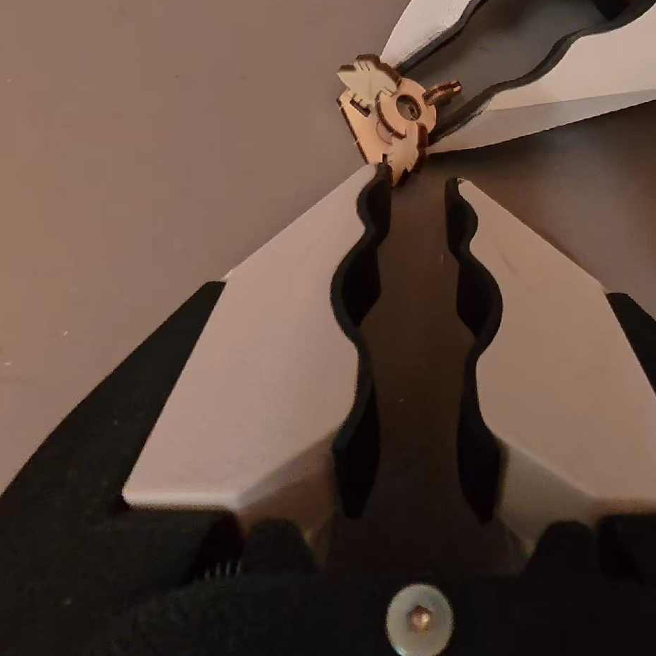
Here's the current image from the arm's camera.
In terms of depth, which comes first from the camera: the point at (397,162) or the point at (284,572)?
the point at (284,572)
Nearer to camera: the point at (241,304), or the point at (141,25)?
the point at (241,304)
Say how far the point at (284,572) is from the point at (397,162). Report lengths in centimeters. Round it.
roughly 11 cm
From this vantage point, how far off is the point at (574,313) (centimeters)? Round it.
roughly 8 cm
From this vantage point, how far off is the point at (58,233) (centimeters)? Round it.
roughly 12 cm
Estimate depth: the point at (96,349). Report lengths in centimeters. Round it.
roughly 13 cm
